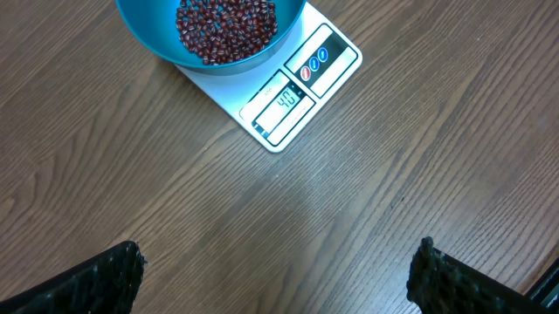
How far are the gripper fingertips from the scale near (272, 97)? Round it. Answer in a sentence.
The straight-line distance between the gripper tips and the scale is 24 cm.

